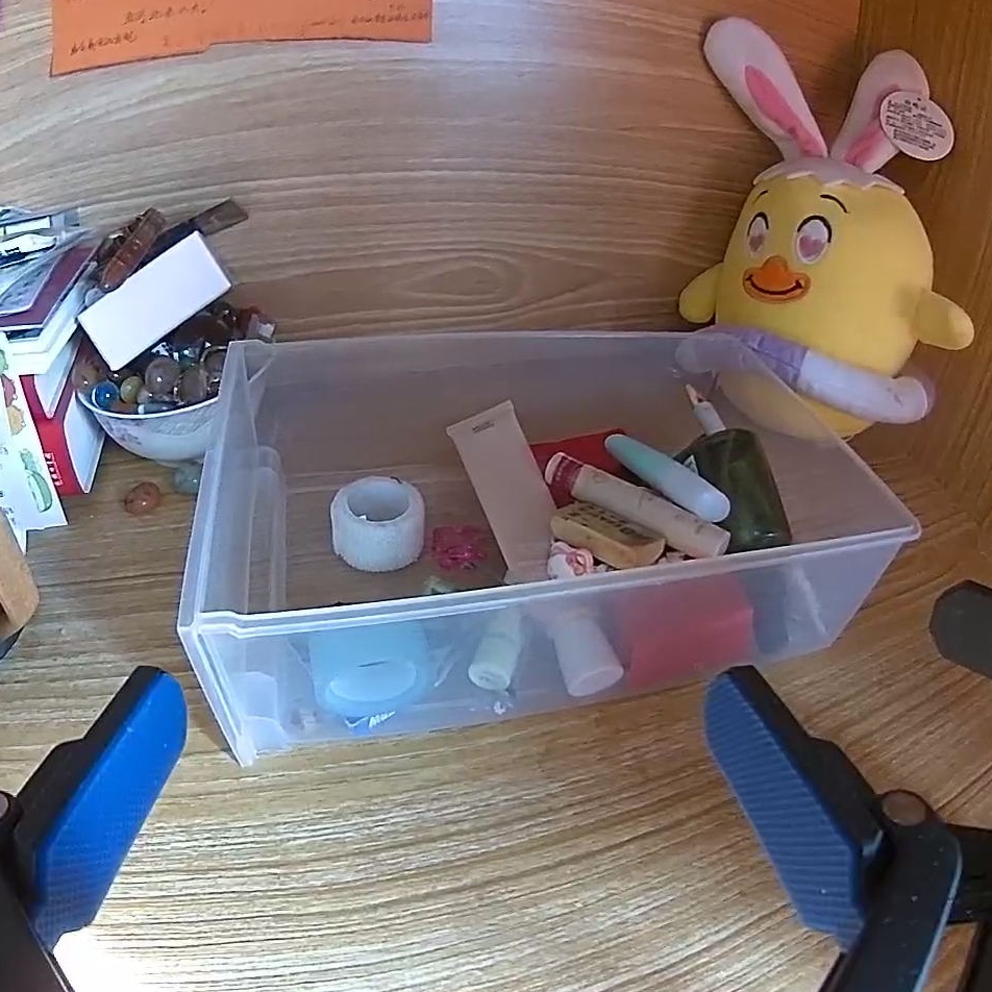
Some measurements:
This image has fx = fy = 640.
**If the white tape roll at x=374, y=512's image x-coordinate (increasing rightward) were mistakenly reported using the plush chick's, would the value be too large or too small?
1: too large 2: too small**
1: too large

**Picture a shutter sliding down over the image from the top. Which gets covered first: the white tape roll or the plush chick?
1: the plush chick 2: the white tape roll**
1: the plush chick

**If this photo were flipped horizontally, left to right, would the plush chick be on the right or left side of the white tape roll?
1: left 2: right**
1: left

